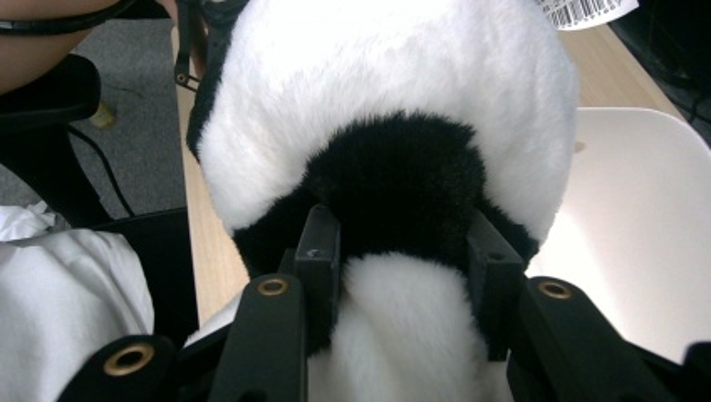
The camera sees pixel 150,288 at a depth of 45 centimetres.
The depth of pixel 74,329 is 36 centimetres.
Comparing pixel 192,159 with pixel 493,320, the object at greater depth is pixel 192,159.
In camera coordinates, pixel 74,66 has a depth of 40 centimetres.
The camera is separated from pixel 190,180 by 39 centimetres.
